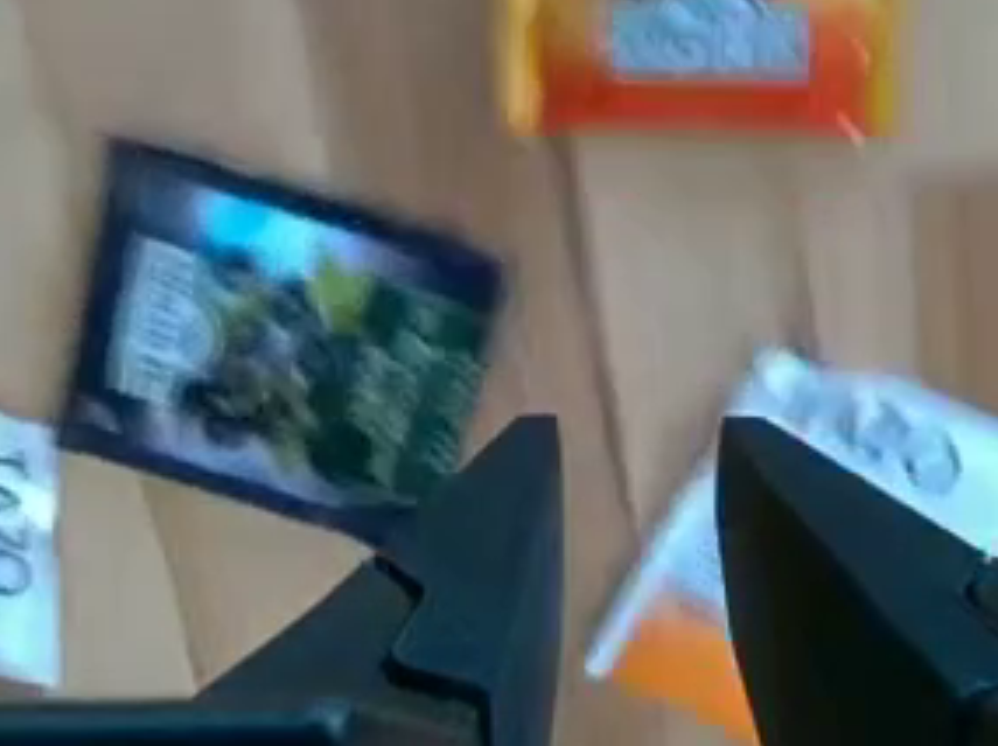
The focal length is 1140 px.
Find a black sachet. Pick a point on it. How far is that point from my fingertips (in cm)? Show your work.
Where the fingertips would meet: pixel (664, 457), depth ~ 10.9 cm
Black sachet: pixel (278, 348), depth ~ 21.0 cm
Ahead = object depth - fingertip depth = 21.0 - 10.9 = 10.1 cm
Right of the fingertips ~ -6.1 cm
Down from the fingertips ~ -0.3 cm
Straight-line distance = sqrt(ahead**2 + right**2 + down**2) = sqrt(10.1**2 + (-6.1)**2 + (-0.3)**2) = 11.8 cm
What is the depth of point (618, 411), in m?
0.211
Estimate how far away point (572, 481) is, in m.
0.216
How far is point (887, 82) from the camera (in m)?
0.188
